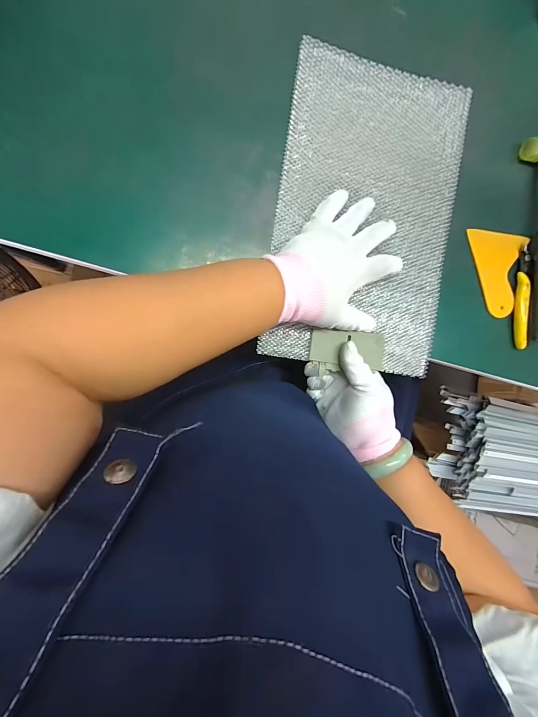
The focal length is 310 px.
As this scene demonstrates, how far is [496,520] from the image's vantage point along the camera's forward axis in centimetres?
76.9

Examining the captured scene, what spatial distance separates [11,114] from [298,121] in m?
0.28

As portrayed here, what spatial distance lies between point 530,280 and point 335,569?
0.40 meters

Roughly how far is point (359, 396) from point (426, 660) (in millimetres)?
204

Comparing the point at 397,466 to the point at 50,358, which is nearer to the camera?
the point at 50,358

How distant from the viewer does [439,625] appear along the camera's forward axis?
0.15 metres

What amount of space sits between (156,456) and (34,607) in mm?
69

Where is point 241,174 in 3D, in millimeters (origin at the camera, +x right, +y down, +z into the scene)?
(-29, -197, 336)

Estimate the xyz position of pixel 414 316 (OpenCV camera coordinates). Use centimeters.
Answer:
(17.0, -4.9, 36.5)

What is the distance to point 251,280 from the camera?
25.8cm

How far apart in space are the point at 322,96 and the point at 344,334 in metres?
0.25

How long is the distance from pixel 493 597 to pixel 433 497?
8.7 cm

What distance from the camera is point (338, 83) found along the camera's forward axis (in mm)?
336

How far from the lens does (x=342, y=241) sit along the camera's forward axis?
31.6cm

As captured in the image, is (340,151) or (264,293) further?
(340,151)

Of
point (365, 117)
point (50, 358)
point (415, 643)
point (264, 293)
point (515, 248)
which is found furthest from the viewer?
point (515, 248)

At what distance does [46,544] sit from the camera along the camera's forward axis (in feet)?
0.41

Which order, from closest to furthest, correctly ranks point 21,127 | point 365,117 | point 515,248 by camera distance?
point 21,127
point 365,117
point 515,248

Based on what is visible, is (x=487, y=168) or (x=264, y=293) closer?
(x=264, y=293)

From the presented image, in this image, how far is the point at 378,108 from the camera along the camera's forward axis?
34.7cm

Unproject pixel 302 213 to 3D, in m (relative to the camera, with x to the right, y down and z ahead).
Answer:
(0.037, -0.157, 0.338)

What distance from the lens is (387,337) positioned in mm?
361

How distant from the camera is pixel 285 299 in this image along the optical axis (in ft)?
0.89
